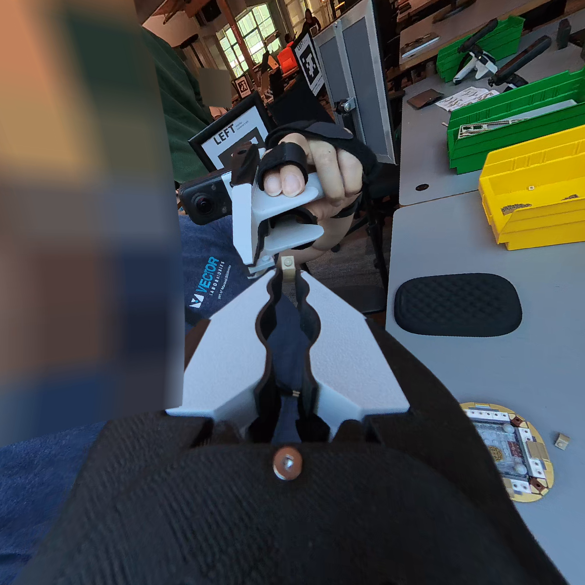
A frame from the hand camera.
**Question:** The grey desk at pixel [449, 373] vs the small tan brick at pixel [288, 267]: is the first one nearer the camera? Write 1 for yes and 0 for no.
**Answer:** 0

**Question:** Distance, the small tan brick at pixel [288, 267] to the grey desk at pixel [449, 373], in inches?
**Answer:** 14.7 in

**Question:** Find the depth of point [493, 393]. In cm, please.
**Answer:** 34.0 cm

